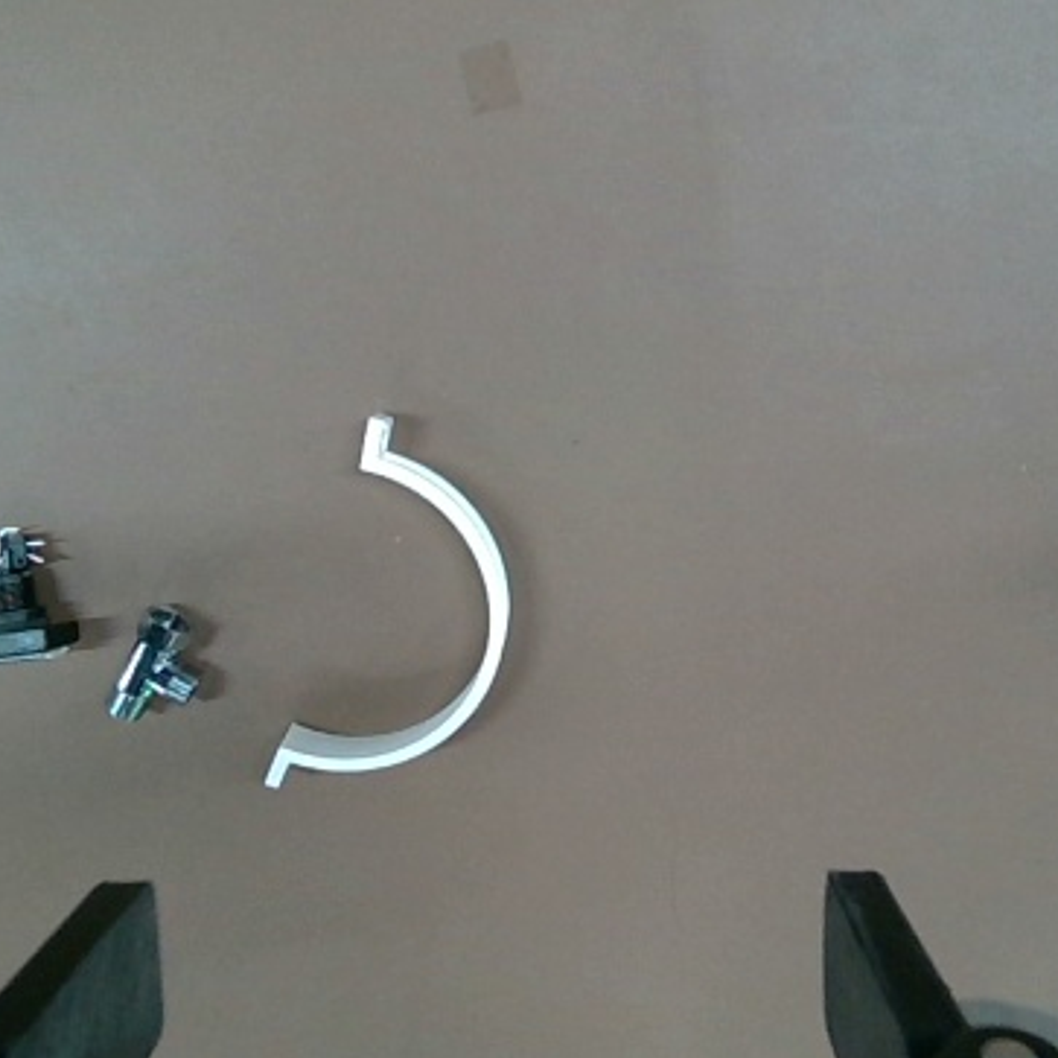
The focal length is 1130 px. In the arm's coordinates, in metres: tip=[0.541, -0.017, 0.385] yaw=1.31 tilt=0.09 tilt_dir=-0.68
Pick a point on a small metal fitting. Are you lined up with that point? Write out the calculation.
Small metal fitting: at (155, 674)
Going straight down, the gripper lands at: (577, 465)
Error right in the image ≈ -0.213 m
Error up in the image ≈ -0.101 m
Image right, in the arm's axes = (cos(yaw), sin(yaw)) = (cos(1.31), sin(1.31)) = (0.258, 0.966)
Image up, in the arm's axes = (-sin(yaw), cos(yaw)) = (-0.966, 0.258)
Move = error right · image right + error up · image up = -0.213 · (0.258, 0.966) + (-0.101) · (-0.966, 0.258) = (0.043, -0.232) m
Target = tip + move = (0.541, -0.017) + (0.043, -0.232) = (0.584, -0.249) m
Distance to move = √(0.043² + (-0.232)²) = 0.236 m
Lined up (within 0.02 m)? 0.236 ≥ 0.02, so no
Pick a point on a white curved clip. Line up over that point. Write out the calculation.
White curved clip: at (310, 747)
Going straight down, the gripper lands at: (577, 465)
Error right in the image ≈ -0.136 m
Error up in the image ≈ -0.139 m
Image right, in the arm's axes = (cos(yaw), sin(yaw)) = (cos(1.31), sin(1.31)) = (0.258, 0.966)
Image up, in the arm's axes = (-sin(yaw), cos(yaw)) = (-0.966, 0.258)
Move = error right · image right + error up · image up = -0.136 · (0.258, 0.966) + (-0.139) · (-0.966, 0.258) = (0.099, -0.167) m
Target = tip + move = (0.541, -0.017) + (0.099, -0.167) = (0.640, -0.184) m
Distance to move = √(0.099² + (-0.167)²) = 0.194 m
Lined up already (within 0.02 m)? 0.194 ≥ 0.02, so no
